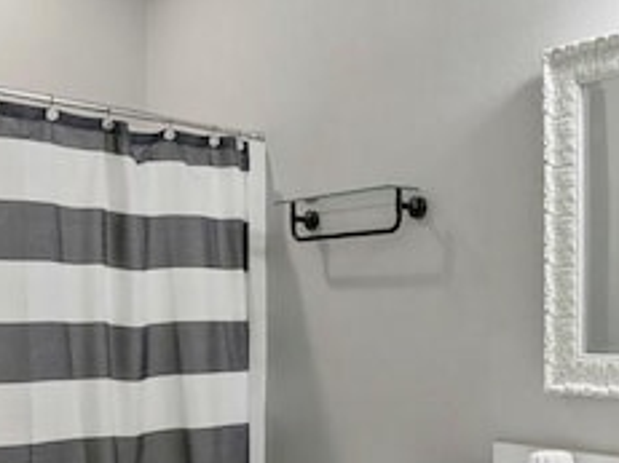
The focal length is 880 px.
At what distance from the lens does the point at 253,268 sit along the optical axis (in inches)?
105

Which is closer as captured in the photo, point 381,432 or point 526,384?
point 526,384

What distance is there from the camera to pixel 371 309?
233 cm

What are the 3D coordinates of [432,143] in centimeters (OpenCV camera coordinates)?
(31, -21, 219)

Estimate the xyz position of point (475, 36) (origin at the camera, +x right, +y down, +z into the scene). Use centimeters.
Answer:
(40, -45, 210)

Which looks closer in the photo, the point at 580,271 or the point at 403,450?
the point at 580,271

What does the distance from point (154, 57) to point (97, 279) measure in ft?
4.06

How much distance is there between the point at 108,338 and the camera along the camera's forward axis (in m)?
2.33

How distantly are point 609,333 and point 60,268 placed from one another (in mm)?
1345

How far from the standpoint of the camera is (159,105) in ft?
10.8

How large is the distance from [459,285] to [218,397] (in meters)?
0.80

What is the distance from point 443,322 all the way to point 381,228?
32cm

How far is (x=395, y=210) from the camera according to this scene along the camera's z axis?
7.40ft

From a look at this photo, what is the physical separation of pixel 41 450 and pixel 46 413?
0.09m

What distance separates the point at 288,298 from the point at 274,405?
12.8 inches

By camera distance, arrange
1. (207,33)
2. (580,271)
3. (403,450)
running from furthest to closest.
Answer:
1. (207,33)
2. (403,450)
3. (580,271)

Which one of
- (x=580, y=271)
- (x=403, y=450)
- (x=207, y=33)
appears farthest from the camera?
(x=207, y=33)

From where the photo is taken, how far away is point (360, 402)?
2327mm

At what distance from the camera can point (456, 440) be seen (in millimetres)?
2036

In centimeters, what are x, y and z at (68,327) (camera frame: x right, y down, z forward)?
(-58, 25, 228)

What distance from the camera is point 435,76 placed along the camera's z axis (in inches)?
86.6

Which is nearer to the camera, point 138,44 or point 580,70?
point 580,70

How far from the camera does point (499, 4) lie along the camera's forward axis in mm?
2046
